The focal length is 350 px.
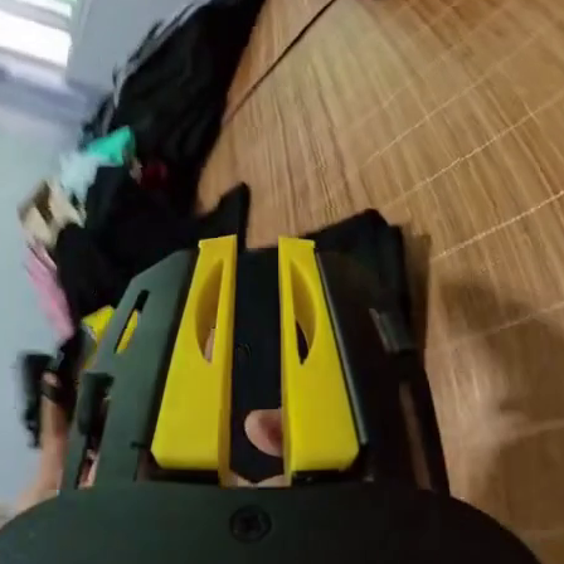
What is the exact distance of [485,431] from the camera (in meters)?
0.22

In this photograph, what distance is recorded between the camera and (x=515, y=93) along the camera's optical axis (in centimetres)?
24.8

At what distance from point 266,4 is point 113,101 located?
0.51 m

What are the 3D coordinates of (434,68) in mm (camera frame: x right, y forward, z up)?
(174, 324, 232)

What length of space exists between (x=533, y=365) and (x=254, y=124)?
0.62 metres

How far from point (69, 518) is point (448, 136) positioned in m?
0.37

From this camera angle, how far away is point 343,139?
42.8cm

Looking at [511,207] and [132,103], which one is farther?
[132,103]

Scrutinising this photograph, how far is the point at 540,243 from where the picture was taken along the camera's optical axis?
22.2 cm

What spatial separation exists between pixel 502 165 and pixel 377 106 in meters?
0.19

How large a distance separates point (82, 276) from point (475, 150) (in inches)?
30.71

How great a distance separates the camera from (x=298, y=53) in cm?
56.3

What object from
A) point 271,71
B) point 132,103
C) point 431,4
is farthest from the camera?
point 132,103

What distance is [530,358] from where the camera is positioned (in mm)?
212

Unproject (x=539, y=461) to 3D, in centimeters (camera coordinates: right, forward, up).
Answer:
(17.7, 18.5, -12.4)

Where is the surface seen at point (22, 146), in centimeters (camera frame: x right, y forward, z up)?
(-206.1, 216.4, 105.6)

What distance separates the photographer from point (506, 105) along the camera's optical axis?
25.4cm

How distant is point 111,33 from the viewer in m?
1.90

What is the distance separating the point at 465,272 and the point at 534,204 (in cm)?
7.9

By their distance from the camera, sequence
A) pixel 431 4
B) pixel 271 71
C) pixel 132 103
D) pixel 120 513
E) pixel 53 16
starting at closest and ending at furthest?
pixel 120 513
pixel 431 4
pixel 271 71
pixel 132 103
pixel 53 16

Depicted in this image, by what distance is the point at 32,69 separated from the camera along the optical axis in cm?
208.2

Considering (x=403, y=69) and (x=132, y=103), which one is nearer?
(x=403, y=69)

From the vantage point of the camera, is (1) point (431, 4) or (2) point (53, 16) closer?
(1) point (431, 4)
